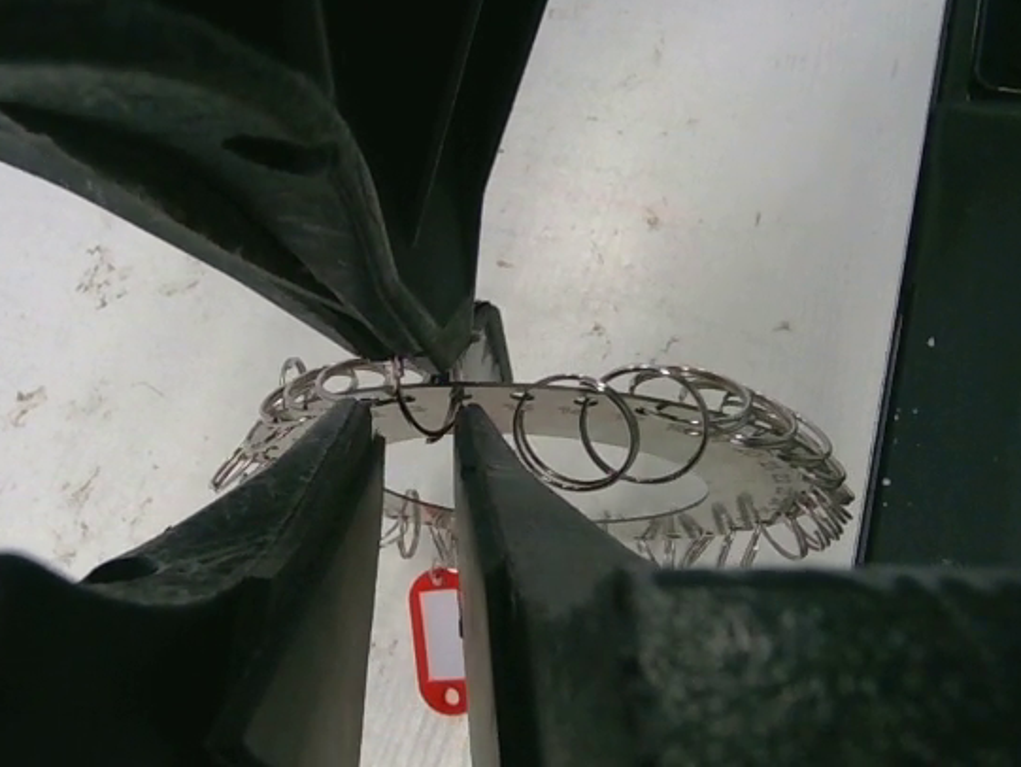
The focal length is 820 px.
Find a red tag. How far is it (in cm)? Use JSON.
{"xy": [435, 592], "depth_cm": 30.1}
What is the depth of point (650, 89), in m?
0.382
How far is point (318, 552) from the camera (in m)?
0.090
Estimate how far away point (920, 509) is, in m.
0.278
